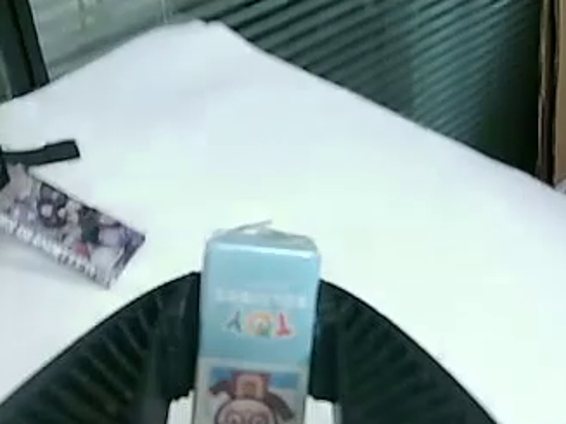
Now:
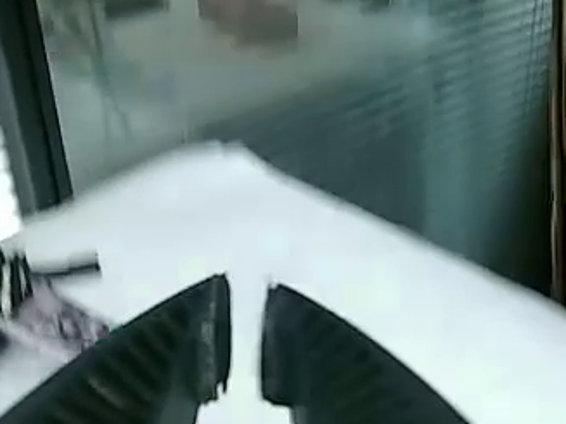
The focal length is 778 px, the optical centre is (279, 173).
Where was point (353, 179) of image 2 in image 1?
[339, 56]
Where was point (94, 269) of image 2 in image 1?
[73, 154]
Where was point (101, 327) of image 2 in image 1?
[82, 208]
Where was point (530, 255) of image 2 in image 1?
[516, 130]
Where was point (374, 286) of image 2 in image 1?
[362, 165]
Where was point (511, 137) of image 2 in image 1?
[501, 11]
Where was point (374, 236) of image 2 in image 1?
[362, 114]
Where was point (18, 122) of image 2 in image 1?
out of view
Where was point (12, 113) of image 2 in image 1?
out of view
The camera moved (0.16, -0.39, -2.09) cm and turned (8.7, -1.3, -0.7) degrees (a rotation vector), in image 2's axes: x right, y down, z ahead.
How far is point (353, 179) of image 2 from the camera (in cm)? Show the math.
Same point in image 1: (339, 56)
Lens distortion: small
Corrected for the turn = (339, 56) rotated by (-8.7, 1.3, 0.7) degrees = (357, 176)
Shift in x = 357 - 353 = 4 px, too small to triangulate
Depth by eye: about 97.9 cm
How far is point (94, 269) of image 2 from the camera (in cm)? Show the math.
Same point in image 1: (73, 154)
Lens distortion: small
Corrected for the turn = (73, 154) rotated by (-8.7, 1.3, 0.7) degrees = (90, 270)
Shift in x = 90 - 94 = -4 px, too small to triangulate
Depth by eye: about 60.5 cm
